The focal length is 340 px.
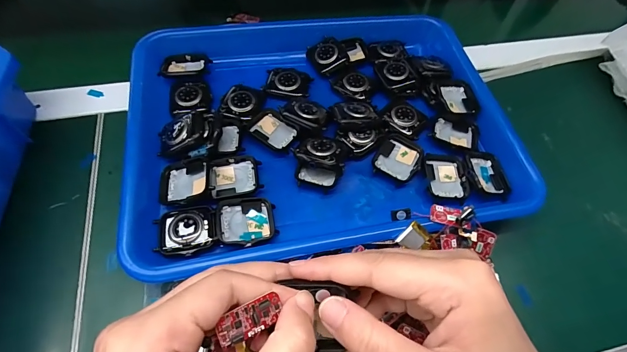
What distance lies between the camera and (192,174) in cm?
27.6

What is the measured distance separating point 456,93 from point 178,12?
1.091m

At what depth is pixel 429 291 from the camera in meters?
0.141

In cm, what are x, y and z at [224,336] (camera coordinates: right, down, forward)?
(-3.6, 6.5, 13.9)

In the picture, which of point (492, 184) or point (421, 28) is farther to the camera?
point (421, 28)

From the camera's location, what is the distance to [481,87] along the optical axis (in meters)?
0.328

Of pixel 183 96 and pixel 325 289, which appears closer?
pixel 325 289

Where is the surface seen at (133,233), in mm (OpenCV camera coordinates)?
(-126, 40, 237)

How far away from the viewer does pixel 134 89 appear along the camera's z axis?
29.3cm

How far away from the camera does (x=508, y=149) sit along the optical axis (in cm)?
29.8

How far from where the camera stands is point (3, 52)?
0.281 m

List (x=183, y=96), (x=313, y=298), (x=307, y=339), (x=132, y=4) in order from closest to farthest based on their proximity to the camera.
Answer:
(x=307, y=339) < (x=313, y=298) < (x=183, y=96) < (x=132, y=4)

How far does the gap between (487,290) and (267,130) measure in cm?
22.2

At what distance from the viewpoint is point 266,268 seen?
0.556ft

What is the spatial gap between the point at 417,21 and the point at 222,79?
0.227 metres

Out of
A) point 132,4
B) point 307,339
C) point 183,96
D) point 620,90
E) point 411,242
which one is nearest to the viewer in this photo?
point 307,339

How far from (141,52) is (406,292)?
1.005 feet

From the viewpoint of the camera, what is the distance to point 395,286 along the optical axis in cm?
14.6

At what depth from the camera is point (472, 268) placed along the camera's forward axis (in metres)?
0.141

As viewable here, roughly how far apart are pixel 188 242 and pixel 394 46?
0.946ft

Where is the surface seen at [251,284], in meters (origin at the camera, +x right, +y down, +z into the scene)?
(-0.027, 0.047, 0.146)

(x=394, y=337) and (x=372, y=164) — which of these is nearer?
(x=394, y=337)

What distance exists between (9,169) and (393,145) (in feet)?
1.055
